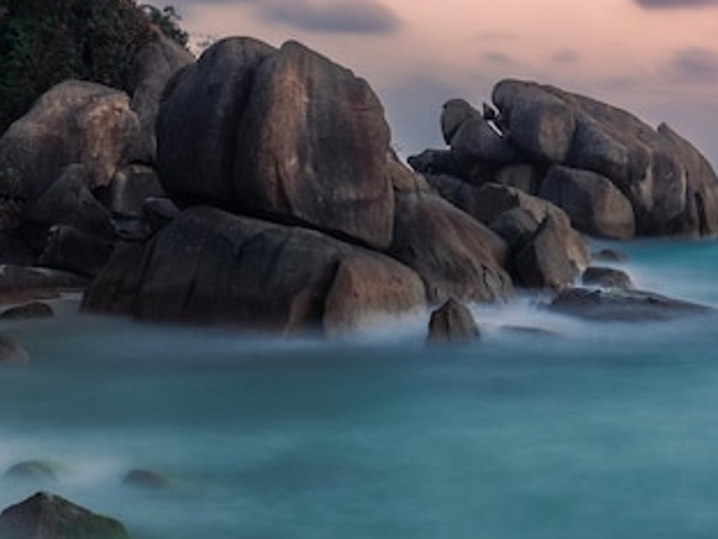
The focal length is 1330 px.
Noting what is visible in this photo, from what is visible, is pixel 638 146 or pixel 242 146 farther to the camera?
pixel 638 146

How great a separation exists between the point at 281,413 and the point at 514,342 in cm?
588

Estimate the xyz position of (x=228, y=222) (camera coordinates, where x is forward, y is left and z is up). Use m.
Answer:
(18.74, 1.81, 0.65)

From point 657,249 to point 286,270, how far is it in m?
25.0

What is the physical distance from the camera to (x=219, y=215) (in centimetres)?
1896

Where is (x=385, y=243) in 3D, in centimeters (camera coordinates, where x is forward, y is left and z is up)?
(1964, -39, 39)

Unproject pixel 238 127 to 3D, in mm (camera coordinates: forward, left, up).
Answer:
(19190, 1714, 2008)

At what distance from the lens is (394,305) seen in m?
18.3

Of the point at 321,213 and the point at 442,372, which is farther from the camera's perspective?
the point at 321,213

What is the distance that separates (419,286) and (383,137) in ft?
7.58

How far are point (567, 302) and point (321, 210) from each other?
15.6 feet

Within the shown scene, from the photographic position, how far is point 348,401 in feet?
46.2

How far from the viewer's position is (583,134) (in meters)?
45.0

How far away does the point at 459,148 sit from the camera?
47.7 metres

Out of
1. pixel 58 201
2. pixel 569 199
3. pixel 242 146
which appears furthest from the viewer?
pixel 569 199

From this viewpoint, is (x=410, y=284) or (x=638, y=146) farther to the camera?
(x=638, y=146)

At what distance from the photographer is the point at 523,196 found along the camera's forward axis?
30869 mm

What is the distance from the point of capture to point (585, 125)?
45.2 m

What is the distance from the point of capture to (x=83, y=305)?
19.9m

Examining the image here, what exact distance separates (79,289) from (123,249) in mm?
2285

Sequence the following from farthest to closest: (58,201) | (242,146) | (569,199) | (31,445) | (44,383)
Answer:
(569,199) → (58,201) → (242,146) → (44,383) → (31,445)

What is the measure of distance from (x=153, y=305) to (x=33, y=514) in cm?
1066

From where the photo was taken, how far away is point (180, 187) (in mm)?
19729
